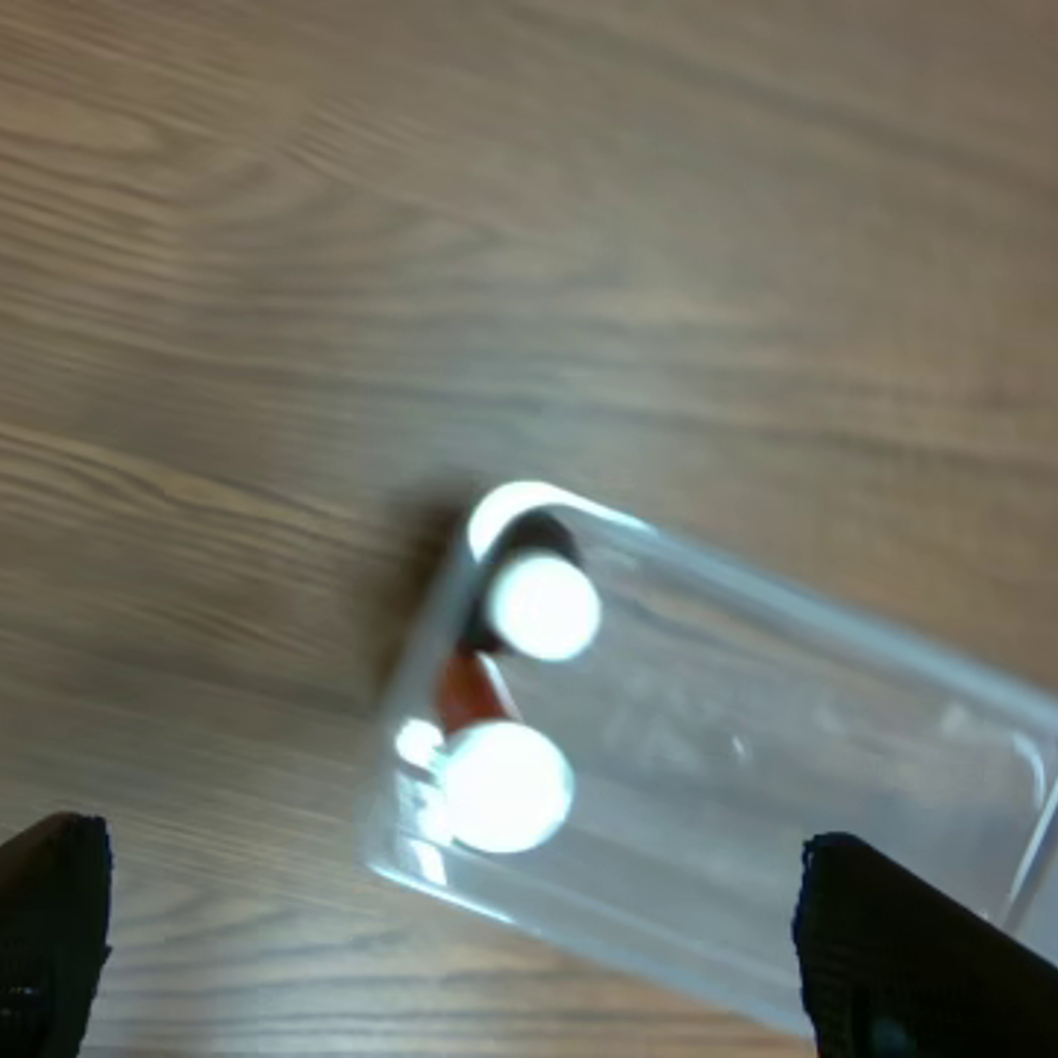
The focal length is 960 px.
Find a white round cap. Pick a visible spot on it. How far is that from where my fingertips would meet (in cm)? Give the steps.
Where the fingertips would meet: at (443, 870), depth: about 9.5 cm
White round cap: at (501, 768), depth: about 24.6 cm
Ahead = object depth - fingertip depth = 24.6 - 9.5 = 15.1 cm
Right of the fingertips: about 1.3 cm
Down from the fingertips: about 2.7 cm
Straight-line distance = sqrt(ahead^2 + right^2 + down^2) = sqrt(15.1^2 + 1.3^2 + 2.7^2) = 15.4 cm
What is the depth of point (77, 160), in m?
0.353
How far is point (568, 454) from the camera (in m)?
0.384
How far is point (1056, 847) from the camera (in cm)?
42.5
